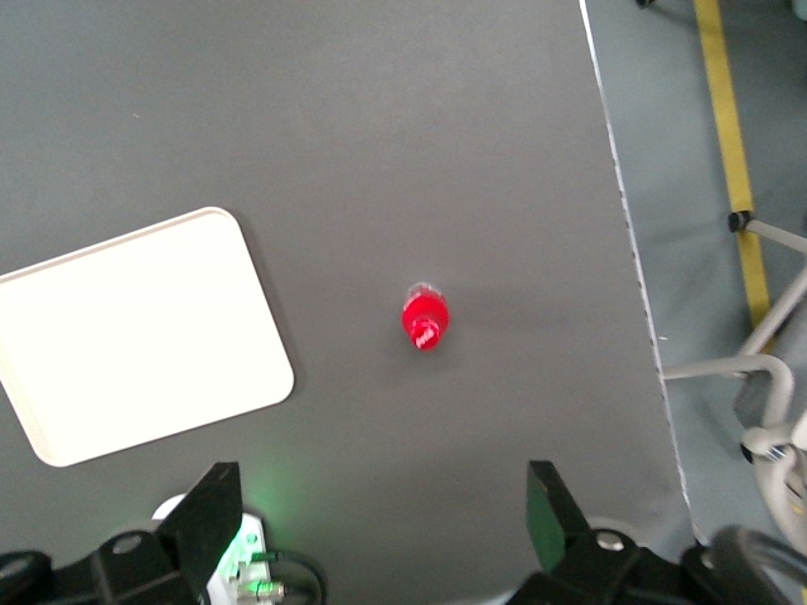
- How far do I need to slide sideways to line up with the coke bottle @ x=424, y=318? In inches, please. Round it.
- right: 1 in
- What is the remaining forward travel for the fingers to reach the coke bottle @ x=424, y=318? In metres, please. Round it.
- approx. 0.32 m
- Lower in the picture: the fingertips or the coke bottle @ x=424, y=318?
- the fingertips
